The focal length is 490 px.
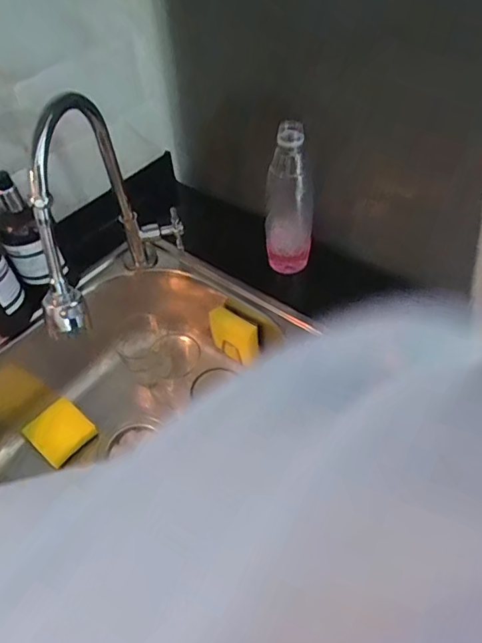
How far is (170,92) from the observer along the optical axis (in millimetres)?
742

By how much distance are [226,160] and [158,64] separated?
6.48 inches

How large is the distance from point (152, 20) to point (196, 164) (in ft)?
0.71

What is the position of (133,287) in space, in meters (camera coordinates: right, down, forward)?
(-0.161, -0.050, 0.733)

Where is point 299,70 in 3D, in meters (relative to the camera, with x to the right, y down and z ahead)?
(0.060, -0.254, 0.496)

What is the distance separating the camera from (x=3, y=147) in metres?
0.61

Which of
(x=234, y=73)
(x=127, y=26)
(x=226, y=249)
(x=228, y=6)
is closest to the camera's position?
(x=228, y=6)

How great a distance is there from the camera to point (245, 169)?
73.0cm

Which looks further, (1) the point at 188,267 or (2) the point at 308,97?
(1) the point at 188,267

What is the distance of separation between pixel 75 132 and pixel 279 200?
29.8 cm

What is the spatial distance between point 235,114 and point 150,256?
243mm

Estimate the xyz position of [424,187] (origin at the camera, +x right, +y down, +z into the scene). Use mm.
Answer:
(217, -159, 580)

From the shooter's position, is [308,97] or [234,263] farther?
[234,263]

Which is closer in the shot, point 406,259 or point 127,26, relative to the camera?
point 127,26

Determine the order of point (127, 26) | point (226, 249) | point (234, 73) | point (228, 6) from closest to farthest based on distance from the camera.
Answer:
point (228, 6) < point (234, 73) < point (127, 26) < point (226, 249)

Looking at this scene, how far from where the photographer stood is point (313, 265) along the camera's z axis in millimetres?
799

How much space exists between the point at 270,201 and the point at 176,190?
28.7 centimetres

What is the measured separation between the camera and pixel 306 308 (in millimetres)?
909

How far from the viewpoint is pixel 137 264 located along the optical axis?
2.467 ft

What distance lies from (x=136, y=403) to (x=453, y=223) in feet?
1.71

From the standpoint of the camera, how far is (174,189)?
873 millimetres

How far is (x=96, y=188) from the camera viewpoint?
72.8cm

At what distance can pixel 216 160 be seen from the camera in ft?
2.52
